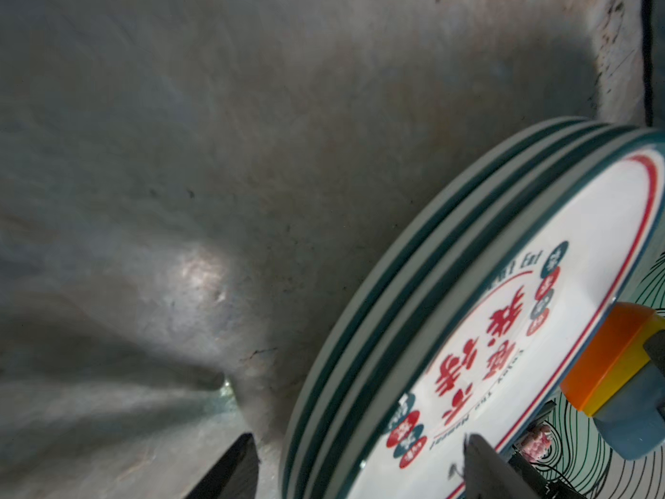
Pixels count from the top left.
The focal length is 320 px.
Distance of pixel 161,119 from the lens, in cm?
about 6.1 centimetres
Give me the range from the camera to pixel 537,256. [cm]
about 12.1 centimetres
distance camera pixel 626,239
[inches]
about 5.7 inches
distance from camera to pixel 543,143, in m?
about 0.081 metres
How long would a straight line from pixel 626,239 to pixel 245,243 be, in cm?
about 17.5 centimetres
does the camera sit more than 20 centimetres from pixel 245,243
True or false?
false
